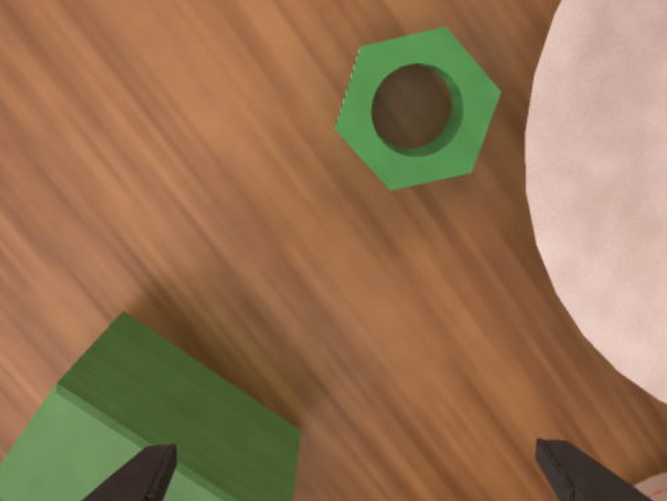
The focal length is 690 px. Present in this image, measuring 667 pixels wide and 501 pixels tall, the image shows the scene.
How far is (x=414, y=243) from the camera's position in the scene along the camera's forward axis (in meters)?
0.212

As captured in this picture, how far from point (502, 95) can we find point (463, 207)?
0.113 feet

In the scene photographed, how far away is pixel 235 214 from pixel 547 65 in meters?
0.098

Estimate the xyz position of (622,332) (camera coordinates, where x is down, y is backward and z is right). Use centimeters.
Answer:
(2.4, -19.9, 8.3)

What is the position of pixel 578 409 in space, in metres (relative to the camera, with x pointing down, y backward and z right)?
(0.052, -0.226, 0.080)

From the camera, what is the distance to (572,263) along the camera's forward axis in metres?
0.194

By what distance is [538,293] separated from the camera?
8.49 inches

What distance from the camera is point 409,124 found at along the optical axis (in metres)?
0.203

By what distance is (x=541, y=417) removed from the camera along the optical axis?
0.743 ft

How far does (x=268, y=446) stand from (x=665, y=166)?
14.2 cm

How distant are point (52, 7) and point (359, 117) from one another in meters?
0.095

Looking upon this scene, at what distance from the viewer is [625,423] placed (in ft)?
0.743

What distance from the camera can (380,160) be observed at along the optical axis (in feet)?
0.609

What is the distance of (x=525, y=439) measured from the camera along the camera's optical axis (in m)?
0.229

